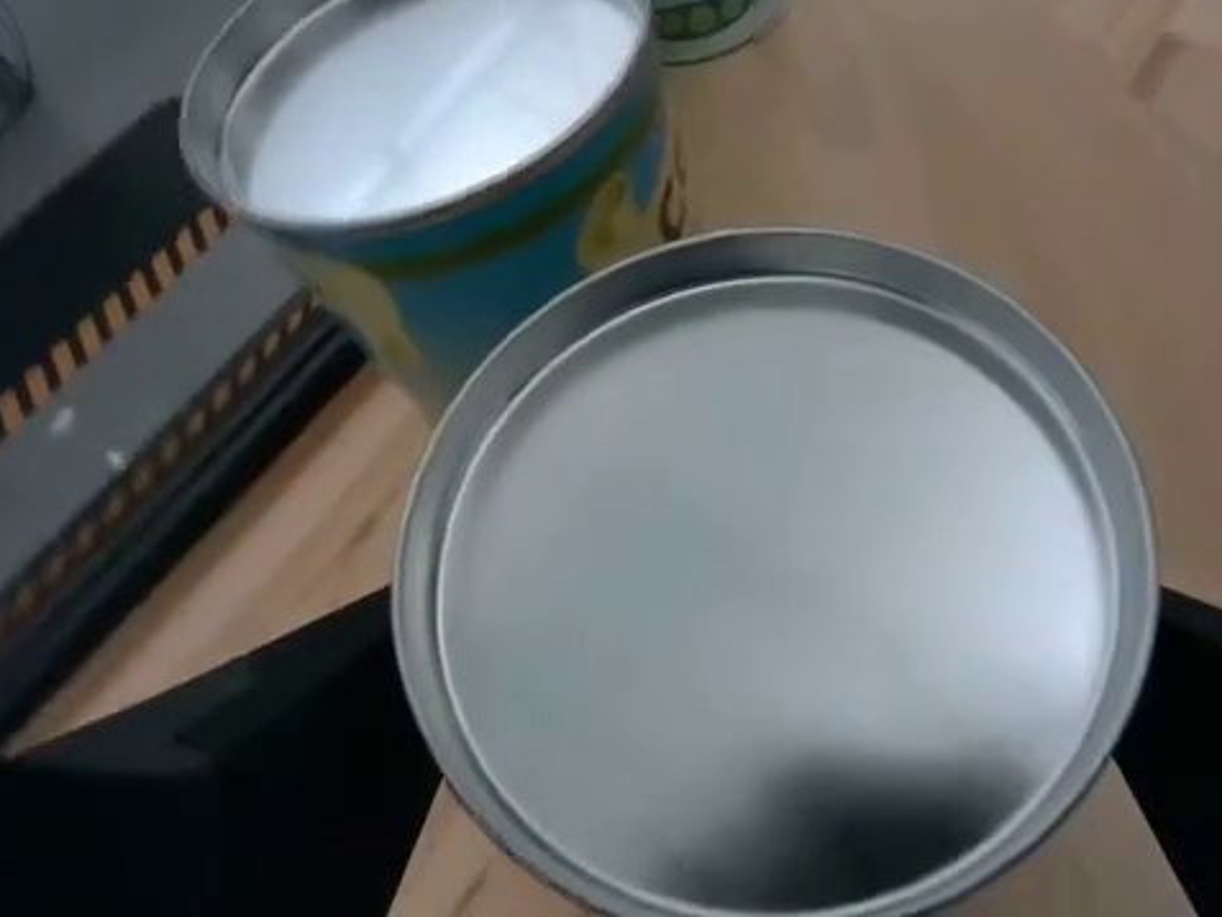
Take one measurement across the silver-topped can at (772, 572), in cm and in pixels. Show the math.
Real span ≈ 7.6 cm
Endpoints: (395, 572), (1156, 572)
Span in the image = 1156 − 395 = 761 px
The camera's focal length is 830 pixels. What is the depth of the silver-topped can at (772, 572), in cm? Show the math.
Depth = focal length × real span / span in the image = 830 × 7.6 / 761 = 8.3 cm
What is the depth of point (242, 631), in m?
0.347
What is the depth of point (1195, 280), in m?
0.198
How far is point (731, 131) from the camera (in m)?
0.243
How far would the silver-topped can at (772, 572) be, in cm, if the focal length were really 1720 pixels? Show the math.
Depth = focal length × real span / span in the image = 1720 × 7.6 / 761 = 17.2 cm
